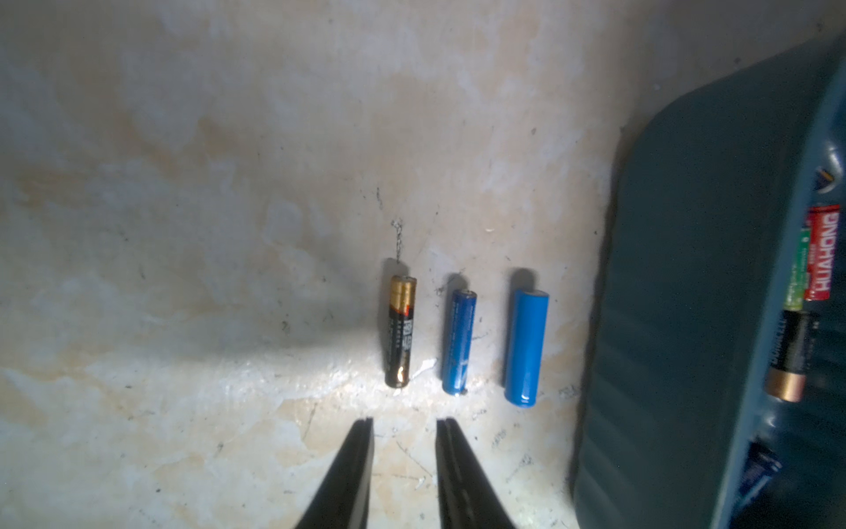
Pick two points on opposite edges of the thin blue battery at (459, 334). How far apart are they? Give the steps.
True span ≈ 4.3 cm
Opposite edges: (452, 394), (465, 289)
Apparent span = √((465 - 452)² + (394 - 289)²) = 106 px
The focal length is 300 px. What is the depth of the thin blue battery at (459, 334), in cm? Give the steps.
Depth = focal length × true span / apparent span = 300 × 4.3 / 106 = 12.2 cm
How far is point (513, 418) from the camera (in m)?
0.146
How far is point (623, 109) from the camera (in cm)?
13.1
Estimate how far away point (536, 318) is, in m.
0.125
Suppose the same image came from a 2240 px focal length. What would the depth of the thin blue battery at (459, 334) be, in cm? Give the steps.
Depth = focal length × true span / apparent span = 2240 × 4.3 / 106 = 90.9 cm
